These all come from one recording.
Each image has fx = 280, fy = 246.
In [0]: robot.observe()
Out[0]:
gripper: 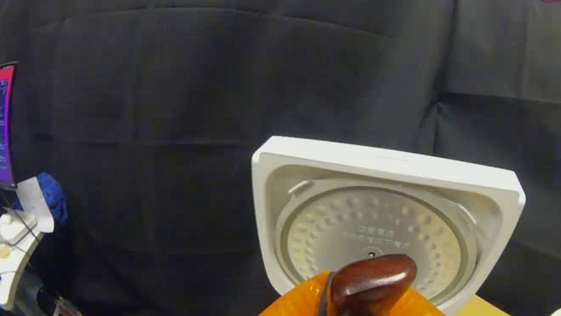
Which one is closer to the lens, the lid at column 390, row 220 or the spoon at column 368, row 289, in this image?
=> The spoon.
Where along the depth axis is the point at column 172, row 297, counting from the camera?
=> 0.861 metres.
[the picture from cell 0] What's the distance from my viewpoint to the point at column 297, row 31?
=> 0.722 metres.
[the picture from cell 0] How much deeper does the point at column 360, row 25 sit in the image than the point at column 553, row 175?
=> 0.320 metres.
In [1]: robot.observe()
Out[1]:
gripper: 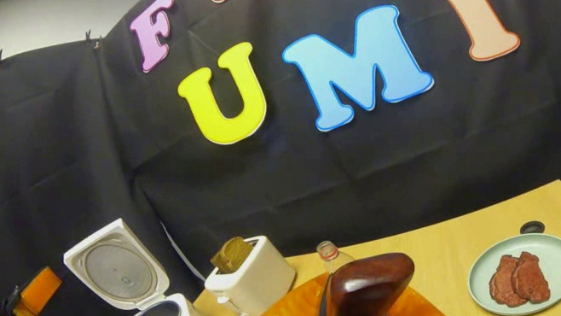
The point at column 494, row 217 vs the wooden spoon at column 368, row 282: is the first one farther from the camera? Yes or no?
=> Yes.
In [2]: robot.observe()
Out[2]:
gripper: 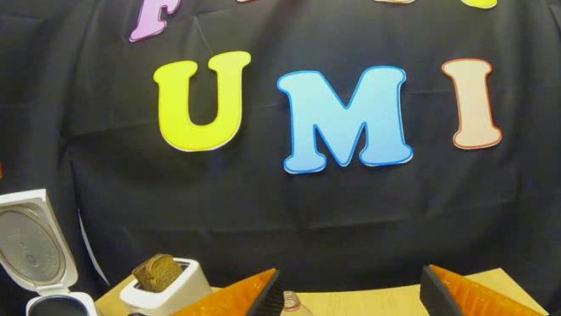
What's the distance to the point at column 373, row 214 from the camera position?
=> 0.673 metres.
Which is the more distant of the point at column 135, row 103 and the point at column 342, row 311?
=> The point at column 135, row 103.
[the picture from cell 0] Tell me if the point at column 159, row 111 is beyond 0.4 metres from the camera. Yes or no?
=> Yes.
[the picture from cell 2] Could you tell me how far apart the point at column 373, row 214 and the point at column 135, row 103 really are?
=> 0.842 metres.
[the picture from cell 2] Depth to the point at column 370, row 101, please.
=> 0.675 metres.
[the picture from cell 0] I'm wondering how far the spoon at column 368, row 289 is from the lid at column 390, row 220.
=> 0.159 metres.
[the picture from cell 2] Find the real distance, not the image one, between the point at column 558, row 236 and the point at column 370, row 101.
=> 0.759 metres.
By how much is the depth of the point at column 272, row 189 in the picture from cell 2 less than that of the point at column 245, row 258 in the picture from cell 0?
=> 0.141 metres.
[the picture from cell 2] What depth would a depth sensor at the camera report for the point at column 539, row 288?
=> 0.476 metres.
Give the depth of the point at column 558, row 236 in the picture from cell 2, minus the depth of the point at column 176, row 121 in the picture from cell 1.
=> -0.537 metres.
